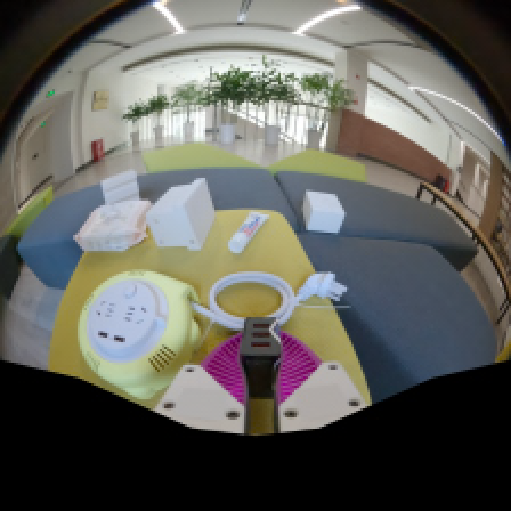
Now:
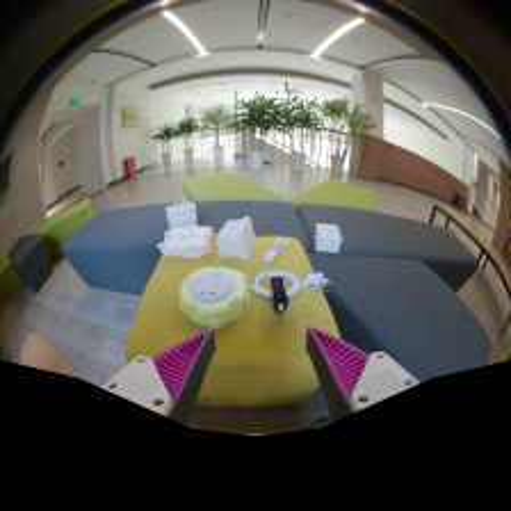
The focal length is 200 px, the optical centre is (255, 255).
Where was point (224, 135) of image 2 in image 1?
[195, 111]
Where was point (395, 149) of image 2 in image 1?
[377, 126]
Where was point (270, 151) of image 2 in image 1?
[243, 125]
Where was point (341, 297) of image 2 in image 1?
[355, 307]
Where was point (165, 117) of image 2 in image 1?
[136, 97]
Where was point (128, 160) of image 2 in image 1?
[97, 143]
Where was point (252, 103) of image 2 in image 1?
[225, 76]
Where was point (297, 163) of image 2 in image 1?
[272, 136]
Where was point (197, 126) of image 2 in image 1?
[167, 103]
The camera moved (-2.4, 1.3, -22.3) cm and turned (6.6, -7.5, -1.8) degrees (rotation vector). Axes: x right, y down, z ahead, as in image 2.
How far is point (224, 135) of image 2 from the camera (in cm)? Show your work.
Same point in image 1: (195, 111)
Lens distortion: too large to triangulate
Depth ~ 498.1 cm
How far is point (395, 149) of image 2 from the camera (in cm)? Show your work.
Same point in image 1: (377, 126)
Lens distortion: too large to triangulate
Depth ~ 363.8 cm
